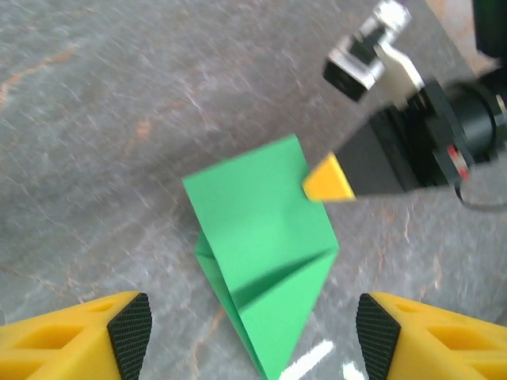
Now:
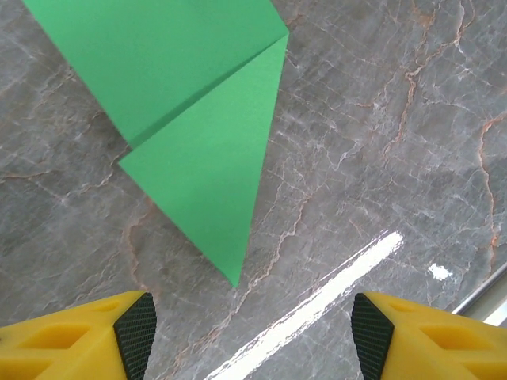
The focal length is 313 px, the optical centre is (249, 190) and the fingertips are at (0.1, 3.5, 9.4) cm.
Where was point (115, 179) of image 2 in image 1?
[191, 304]
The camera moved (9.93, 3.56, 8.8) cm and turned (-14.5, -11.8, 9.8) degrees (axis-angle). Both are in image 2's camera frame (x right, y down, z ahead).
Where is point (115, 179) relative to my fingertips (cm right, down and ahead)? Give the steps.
Same point in image 1: (191, 304)
Lens distortion: small
With the camera's turn undone = (191, 304) rotated by (14.5, 11.8, -9.8) degrees = (270, 222)
Disparity in x = 270 - 115 = 155 px
Pixels from centre = 270 - 249 = 21 px
Depth = (focal length * move right - pixels from centre * move ahead) / disparity = (313 * 9.93 - 21 * 8.8) / 155 = (3108.09 - 184.8) / 155 = 2923.29 / 155 = 18.9 cm
Right of the camera = (x - centre x) * depth / focal length = (115 - 249) * 18.9 / 313 = -8.1 cm
Down from the camera = (y - centre y) * depth / focal length = (179 - 190) * 18.9 / 313 = -0.7 cm
Offset = (right, down, depth) - fingertips = (-8.1, -0.7, 18.9) - (0.1, 3.5, 9.4) = (-8.2, -4.2, 9.5) cm
Between the fingers? no
